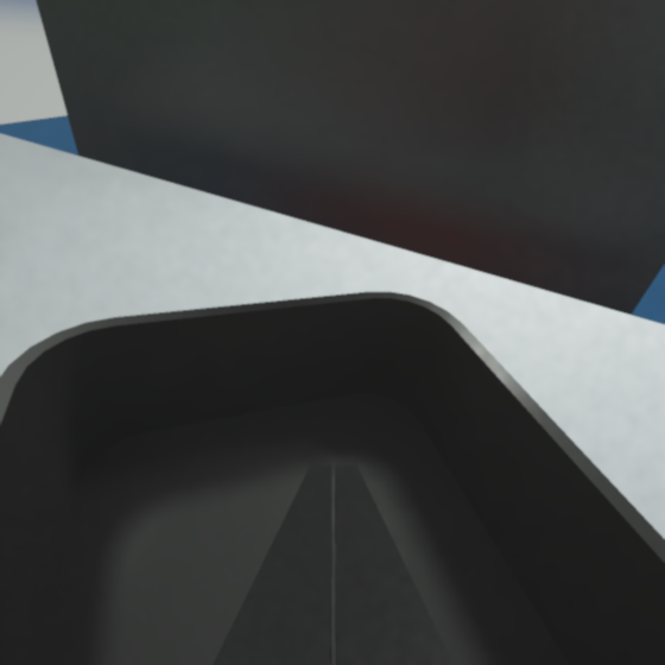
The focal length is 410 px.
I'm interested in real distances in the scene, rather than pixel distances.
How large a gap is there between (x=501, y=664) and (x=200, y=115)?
76.0cm

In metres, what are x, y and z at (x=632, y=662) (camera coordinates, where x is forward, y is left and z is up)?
(0.141, -0.104, -0.115)

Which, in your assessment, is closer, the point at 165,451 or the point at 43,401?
the point at 43,401

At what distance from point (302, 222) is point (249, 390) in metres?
0.319

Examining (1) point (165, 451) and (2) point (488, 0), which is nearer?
(1) point (165, 451)

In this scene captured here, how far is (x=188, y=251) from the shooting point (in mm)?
428

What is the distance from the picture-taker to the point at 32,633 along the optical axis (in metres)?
0.148

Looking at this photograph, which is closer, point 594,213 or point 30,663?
point 30,663

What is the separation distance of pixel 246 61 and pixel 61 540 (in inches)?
24.90

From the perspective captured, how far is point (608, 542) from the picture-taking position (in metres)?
0.144

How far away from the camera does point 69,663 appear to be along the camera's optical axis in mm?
155

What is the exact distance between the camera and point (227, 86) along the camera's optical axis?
620 millimetres

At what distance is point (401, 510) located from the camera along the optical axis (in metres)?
0.216

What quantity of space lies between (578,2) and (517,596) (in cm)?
52.9

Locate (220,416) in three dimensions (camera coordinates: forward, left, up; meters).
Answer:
(0.252, 0.070, -0.052)

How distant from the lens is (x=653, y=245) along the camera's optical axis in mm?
485

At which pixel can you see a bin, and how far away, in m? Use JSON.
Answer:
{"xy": [223, 445], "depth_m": 0.238}

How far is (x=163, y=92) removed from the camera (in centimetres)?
67.6
